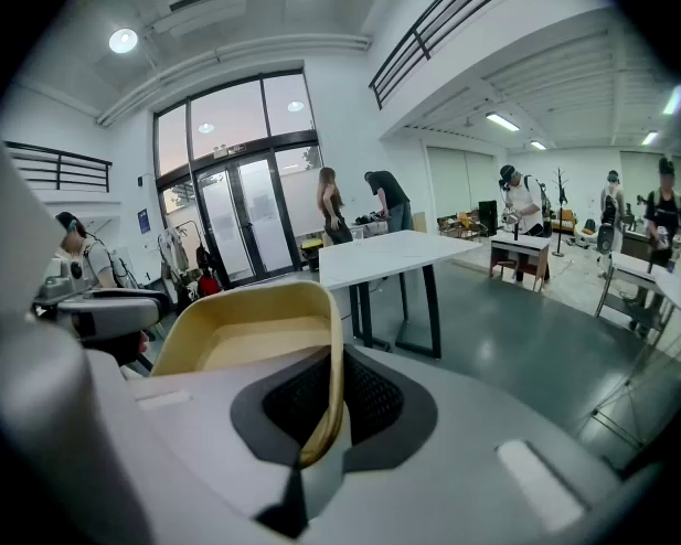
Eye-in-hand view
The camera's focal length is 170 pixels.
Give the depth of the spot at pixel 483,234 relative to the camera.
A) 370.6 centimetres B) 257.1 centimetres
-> A
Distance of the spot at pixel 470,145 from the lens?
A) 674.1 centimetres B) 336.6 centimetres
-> B
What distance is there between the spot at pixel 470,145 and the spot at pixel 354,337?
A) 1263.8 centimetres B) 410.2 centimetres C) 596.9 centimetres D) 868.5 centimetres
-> C
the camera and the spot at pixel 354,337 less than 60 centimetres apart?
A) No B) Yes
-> A
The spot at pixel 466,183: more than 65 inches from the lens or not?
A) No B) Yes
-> B
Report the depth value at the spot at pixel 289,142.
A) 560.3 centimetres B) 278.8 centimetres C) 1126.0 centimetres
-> B
